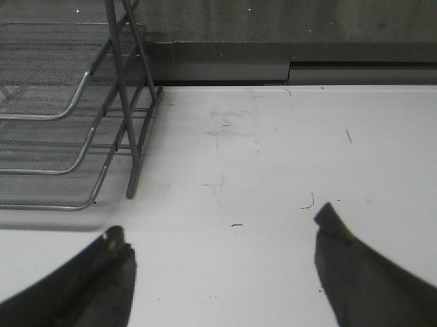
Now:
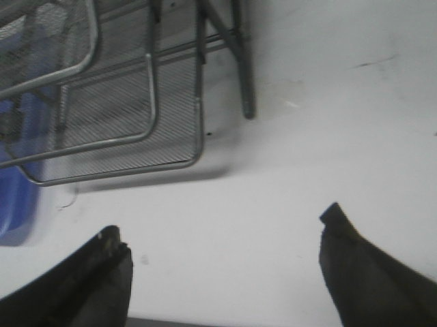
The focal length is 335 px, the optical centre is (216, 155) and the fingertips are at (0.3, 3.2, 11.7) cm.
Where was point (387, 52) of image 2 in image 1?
[219, 182]
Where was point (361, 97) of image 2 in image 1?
[200, 200]
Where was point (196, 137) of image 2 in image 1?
[92, 191]
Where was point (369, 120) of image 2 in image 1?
[202, 213]
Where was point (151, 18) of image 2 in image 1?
[101, 113]
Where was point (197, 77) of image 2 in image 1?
[109, 156]
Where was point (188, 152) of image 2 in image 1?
[81, 201]
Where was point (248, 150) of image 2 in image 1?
[120, 217]
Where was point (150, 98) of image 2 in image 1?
[80, 151]
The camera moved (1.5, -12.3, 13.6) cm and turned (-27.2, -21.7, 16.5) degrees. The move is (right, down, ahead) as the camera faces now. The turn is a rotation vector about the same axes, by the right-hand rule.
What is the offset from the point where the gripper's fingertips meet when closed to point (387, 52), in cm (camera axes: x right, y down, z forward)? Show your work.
Match in image 1: (219, 182)
Lens distortion: small
With the camera's turn undone = (219, 182) rotated by (27.2, 21.7, -16.5) degrees = (343, -13)
Parallax in y = -13 - 52 = -65 px
Pixels from centre = -13 - 155 = -168 px
Depth = (focal length * move down - pixels from centre * move ahead) / parallax = (335 * (-12.3) - (-168) * 13.6) / (-65) = (-4120.5 - (-2284.8)) / (-65) = -1835.7 / (-65) = 28.2 cm
Right of the camera: about 14.2 cm
Down from the camera: about -8.6 cm
From the fingertips = (right, down, depth) - fingertips = (14.2, -8.6, 28.2) - (0.3, 3.2, 11.7) = (13.9, -11.8, 16.5) cm
Between the fingers? no
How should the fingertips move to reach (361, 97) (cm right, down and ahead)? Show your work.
Match in image 1: (200, 200)
Lens distortion: small
With the camera's turn undone = (200, 200) rotated by (27.2, 21.7, -16.5) degrees = (325, 17)
Parallax in y = 17 - 97 = -80 px
Pixels from centre = 17 - 155 = -138 px
Depth = (focal length * move down - pixels from centre * move ahead) / parallax = (335 * (-12.3) - (-138) * 13.6) / (-80) = (-4120.5 - (-1876.8)) / (-80) = -2243.7 / (-80) = 28.0 cm
Right of the camera = (x - centre x) * depth / focal length = (361 - 216) * 28.0 / 335 = 12.1 cm
Down from the camera = (y - centre y) * depth / focal length = (97 - 155) * 28.0 / 335 = -4.8 cm
From the fingertips = (right, down, depth) - fingertips = (12.1, -4.8, 28.0) - (0.3, 3.2, 11.7) = (11.8, -8.0, 16.3) cm
Between the fingers? no
